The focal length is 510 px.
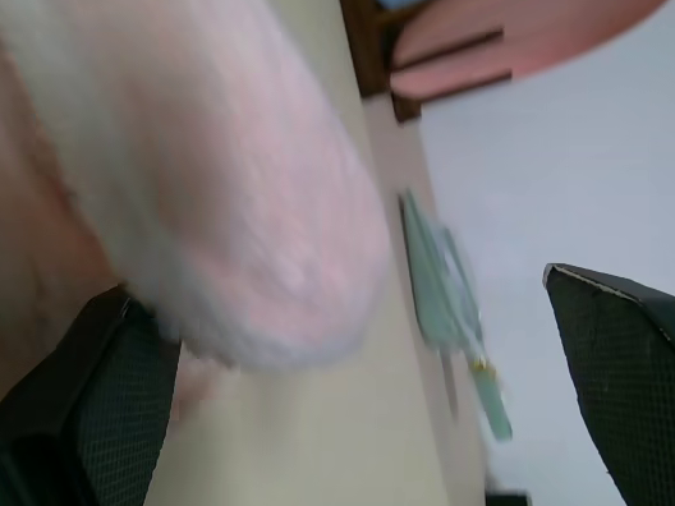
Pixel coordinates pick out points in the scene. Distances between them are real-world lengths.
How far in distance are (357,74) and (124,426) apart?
0.35m

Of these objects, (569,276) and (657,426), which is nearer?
(657,426)

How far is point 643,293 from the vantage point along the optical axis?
0.08m

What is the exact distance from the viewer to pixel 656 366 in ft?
0.23

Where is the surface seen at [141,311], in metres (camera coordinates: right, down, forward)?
(-0.028, 0.008, 0.069)

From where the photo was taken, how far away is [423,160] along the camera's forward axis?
1.929 ft

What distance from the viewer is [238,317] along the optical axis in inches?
2.75

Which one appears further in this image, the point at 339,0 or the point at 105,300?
the point at 339,0

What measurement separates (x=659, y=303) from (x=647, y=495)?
27mm

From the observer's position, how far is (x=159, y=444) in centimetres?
7.5

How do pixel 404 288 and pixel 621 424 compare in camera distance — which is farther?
pixel 404 288

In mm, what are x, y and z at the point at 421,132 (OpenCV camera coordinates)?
(98, -142, 596)

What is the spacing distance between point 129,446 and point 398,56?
1.188 feet

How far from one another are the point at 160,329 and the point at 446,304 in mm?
365

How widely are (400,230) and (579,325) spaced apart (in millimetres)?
323

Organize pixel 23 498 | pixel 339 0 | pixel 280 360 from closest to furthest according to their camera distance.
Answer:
pixel 23 498, pixel 280 360, pixel 339 0

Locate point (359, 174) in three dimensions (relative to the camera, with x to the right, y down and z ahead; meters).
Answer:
(0.005, -0.016, 0.106)

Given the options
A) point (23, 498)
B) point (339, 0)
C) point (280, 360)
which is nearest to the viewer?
point (23, 498)

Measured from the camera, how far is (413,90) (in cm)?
43.2

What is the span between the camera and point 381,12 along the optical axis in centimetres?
35.6

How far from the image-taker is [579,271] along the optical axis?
0.10 meters

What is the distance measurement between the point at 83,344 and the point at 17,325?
0.02 m

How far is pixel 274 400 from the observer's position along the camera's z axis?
0.532ft
